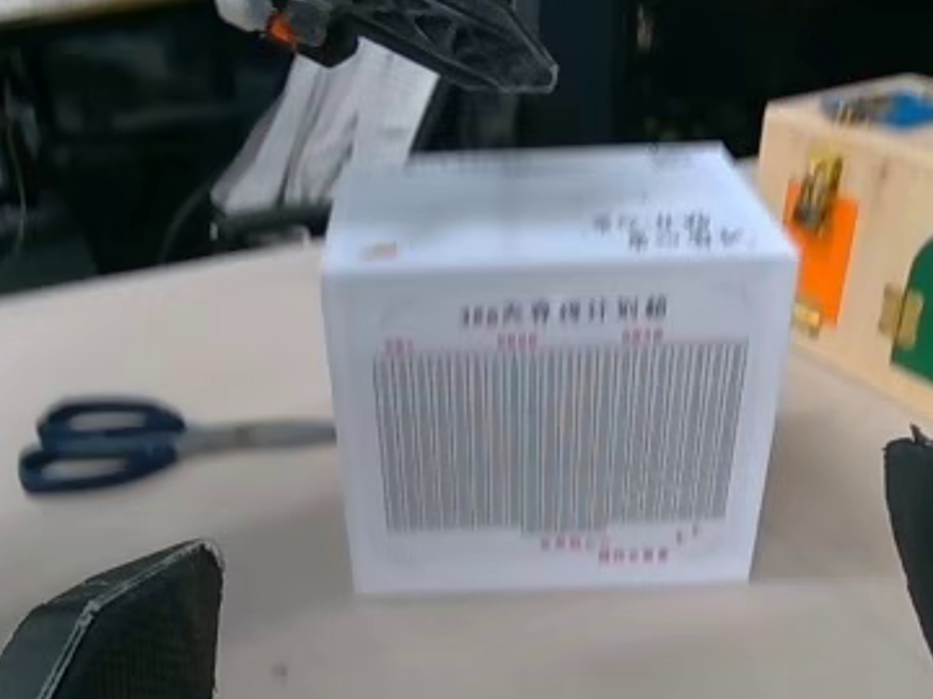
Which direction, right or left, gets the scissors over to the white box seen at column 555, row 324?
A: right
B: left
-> A
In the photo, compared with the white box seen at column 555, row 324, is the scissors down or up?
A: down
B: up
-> A
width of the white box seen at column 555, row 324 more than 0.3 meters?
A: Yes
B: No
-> B
